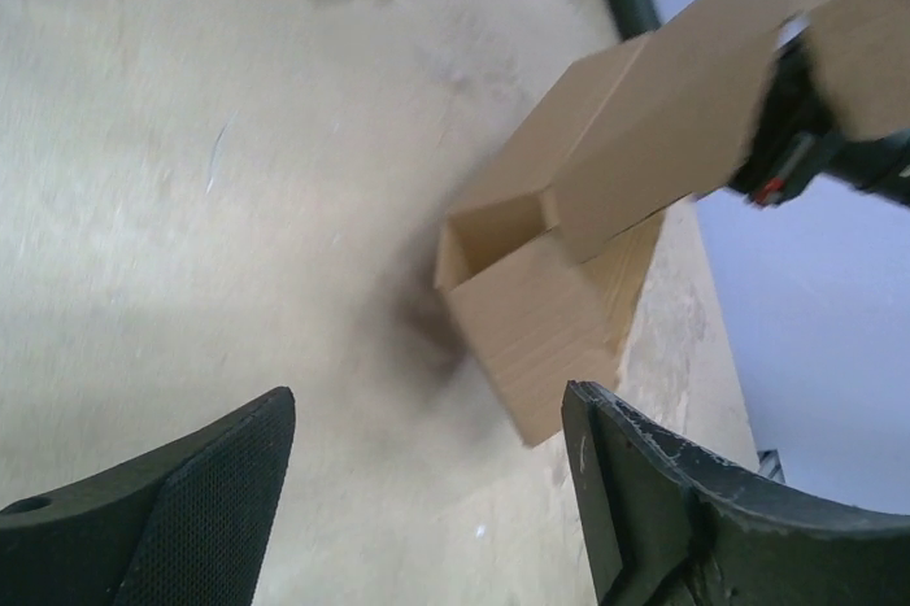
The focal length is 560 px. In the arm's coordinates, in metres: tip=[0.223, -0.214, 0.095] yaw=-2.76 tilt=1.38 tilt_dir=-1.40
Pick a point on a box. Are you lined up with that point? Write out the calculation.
Box: at (631, 139)
Going straight down, the gripper lands at: (267, 434)
Error right in the picture ≈ 0.045 m
Error up in the picture ≈ 0.090 m
Picture right, in the arm's axes = (cos(yaw), sin(yaw)) = (cos(-2.76), sin(-2.76)) = (-0.928, -0.372)
Picture up, in the arm's axes = (-sin(yaw), cos(yaw)) = (0.372, -0.928)
Move = error right × picture right + error up × picture up = 0.045 × (-0.928, -0.372) + 0.090 × (0.372, -0.928) = (-0.008, -0.100) m
New position = tip + move = (0.223, -0.214) + (-0.008, -0.100) = (0.215, -0.314) m
Distance to move = √((-0.008)² + (-0.100)²) = 0.100 m
Lined up (within 0.02 m)? 0.100 ≥ 0.02, so no
